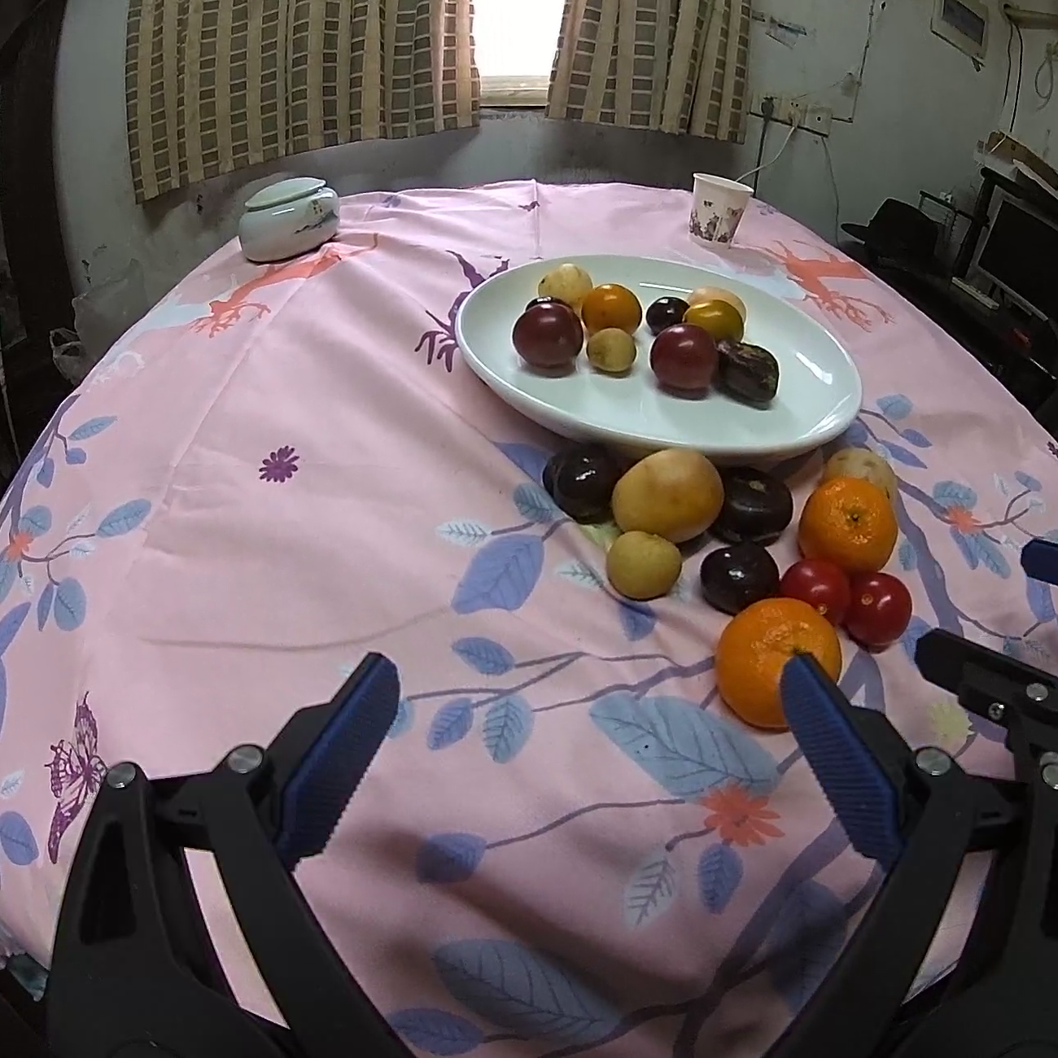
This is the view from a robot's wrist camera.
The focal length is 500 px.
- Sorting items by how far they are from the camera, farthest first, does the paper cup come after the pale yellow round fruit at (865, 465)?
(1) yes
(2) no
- (2)
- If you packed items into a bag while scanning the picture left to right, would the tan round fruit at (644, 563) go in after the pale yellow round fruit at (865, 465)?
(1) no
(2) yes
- (1)
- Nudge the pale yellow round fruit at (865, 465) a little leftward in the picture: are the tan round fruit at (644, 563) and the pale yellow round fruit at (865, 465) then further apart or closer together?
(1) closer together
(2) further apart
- (1)
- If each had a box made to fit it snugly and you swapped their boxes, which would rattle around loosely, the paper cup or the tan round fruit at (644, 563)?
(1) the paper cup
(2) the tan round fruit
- (2)
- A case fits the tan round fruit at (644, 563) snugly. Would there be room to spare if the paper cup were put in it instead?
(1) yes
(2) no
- (2)
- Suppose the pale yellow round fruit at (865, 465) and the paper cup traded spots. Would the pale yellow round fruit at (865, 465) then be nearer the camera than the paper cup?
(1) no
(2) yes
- (1)
